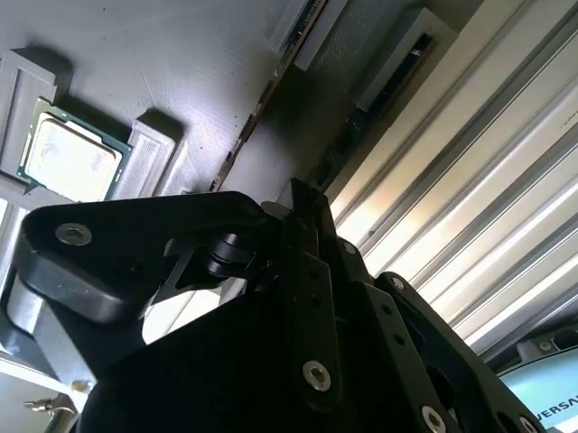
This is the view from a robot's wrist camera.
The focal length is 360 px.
Estimate the camera's range to the spot at pixel (219, 166). (Unit: m)
Answer: around 0.155 meters
Estimate the camera's range to the spot at pixel (220, 88). (Unit: m)
Answer: around 0.139 meters
Estimate the camera's range to the spot at pixel (306, 106). (Unit: m)
Answer: around 0.143 meters
Estimate the camera's range to the spot at pixel (372, 282). (Unit: m)
Answer: around 0.112 meters
Estimate the camera's range to the spot at pixel (477, 123). (Unit: m)
Answer: around 0.154 meters
Estimate the camera's range to the spot at pixel (327, 360). (Unit: m)
Answer: around 0.067 meters
Let me know the depth of the spot at pixel (56, 242). (Unit: m)
Answer: around 0.069 meters
